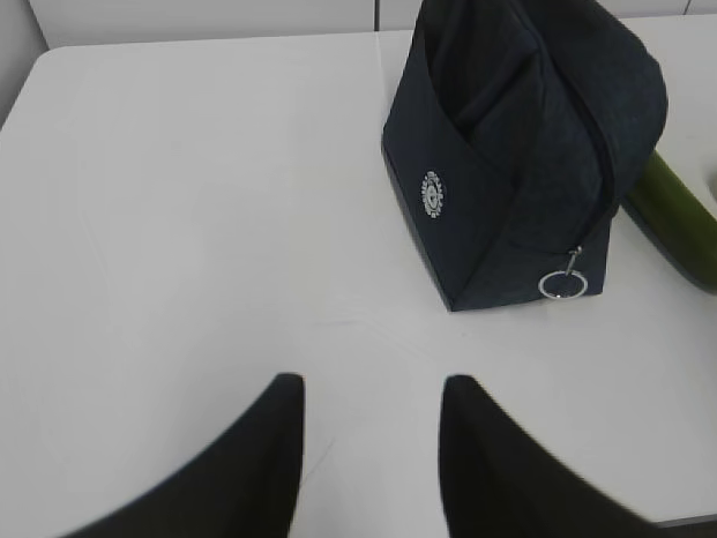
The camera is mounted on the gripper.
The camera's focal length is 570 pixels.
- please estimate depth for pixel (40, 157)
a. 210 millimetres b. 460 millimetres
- b. 460 millimetres
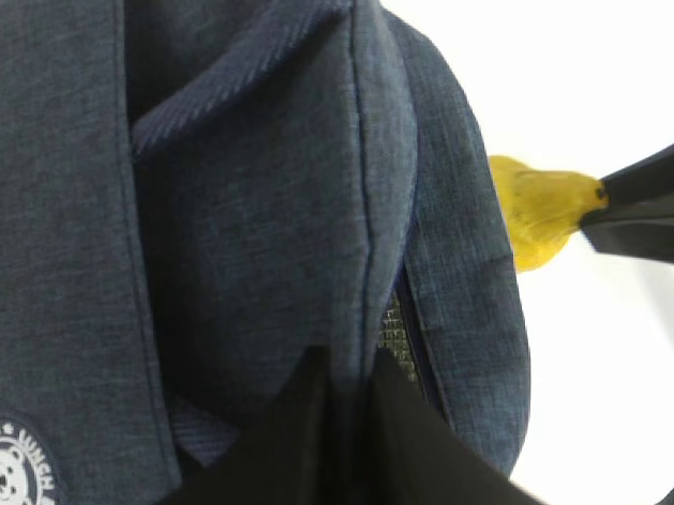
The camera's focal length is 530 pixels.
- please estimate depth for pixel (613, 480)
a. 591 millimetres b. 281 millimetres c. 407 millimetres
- c. 407 millimetres
